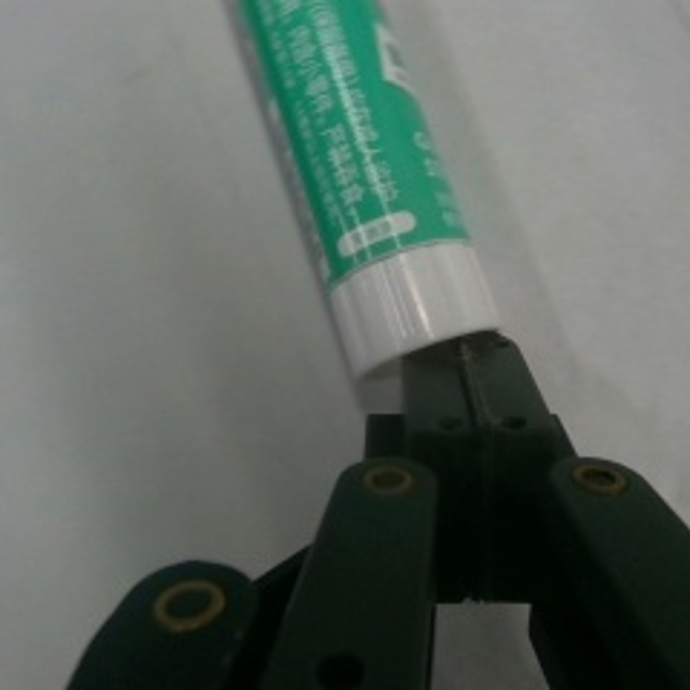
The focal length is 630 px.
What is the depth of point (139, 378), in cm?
12.1
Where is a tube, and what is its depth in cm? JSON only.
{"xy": [366, 159], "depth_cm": 10.8}
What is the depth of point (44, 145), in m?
0.132
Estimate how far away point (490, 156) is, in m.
0.116
